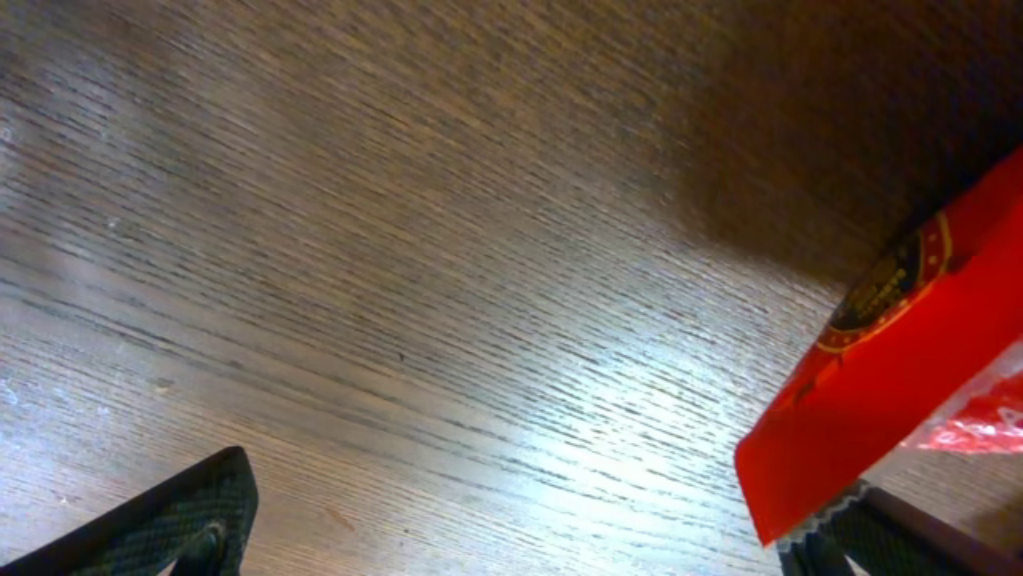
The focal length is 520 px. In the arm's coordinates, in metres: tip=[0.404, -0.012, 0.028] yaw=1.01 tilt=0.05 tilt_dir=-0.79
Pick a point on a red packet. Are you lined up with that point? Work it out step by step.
Red packet: at (907, 376)
Where the gripper would land: (511, 351)
Offset right in the image ≈ 0.057 m
Offset up in the image ≈ 0.030 m (measured in the arm's xy plane; from this camera angle, the point appears below the landing spot)
Image right, in the arm's axes = (cos(yaw), sin(yaw)) = (cos(1.01), sin(1.01)) = (0.532, 0.847)
Image up, in the arm's axes = (-sin(yaw), cos(yaw)) = (-0.847, 0.532)
Move = offset right · image right + offset up · image up = 0.057 · (0.532, 0.847) + 0.030 · (-0.847, 0.532) = (0.005, 0.064) m
Target = tip + move = (0.404, -0.012) + (0.005, 0.064) = (0.409, 0.052) m
Distance to move = √(0.005² + 0.064²) = 0.064 m
Lined up (within 0.02 m)? 0.064 ≥ 0.02, so no
